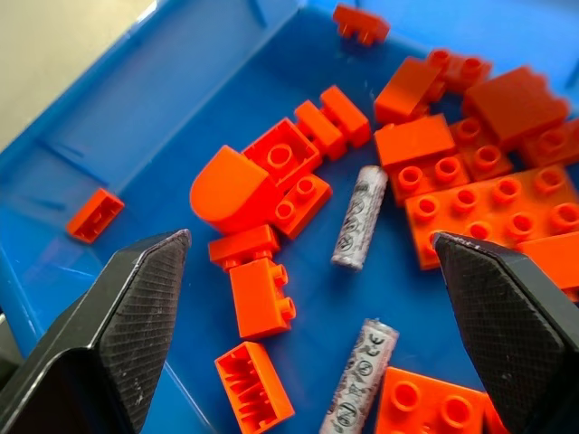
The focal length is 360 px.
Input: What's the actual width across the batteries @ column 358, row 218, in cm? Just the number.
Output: 1.3
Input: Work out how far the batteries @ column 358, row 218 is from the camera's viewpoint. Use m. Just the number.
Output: 0.153
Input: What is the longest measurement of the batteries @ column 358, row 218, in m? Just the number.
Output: 0.048
